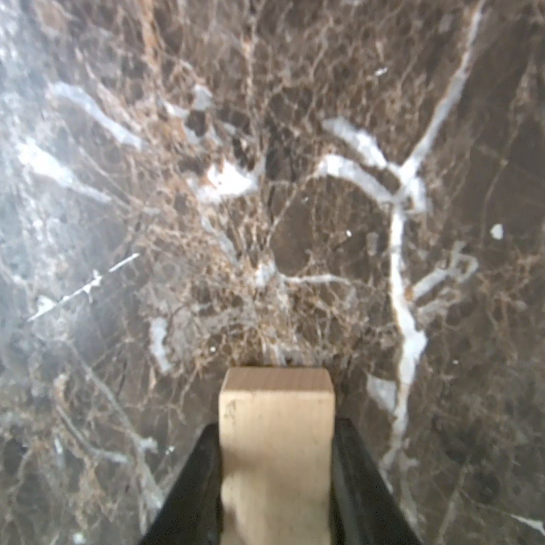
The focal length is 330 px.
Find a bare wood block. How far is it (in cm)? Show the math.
Pixel: (274, 404)
Opposite edges: (222, 456), (331, 456)
Span in pixels = 331 − 222 = 109 px
Real span ≈ 2.8 cm
Distance = focal length × real span / span in pixels = 330 × 2.8 / 109 = 8.5 cm
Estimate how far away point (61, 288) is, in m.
0.088
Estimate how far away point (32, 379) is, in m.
0.092
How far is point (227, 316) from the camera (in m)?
0.093
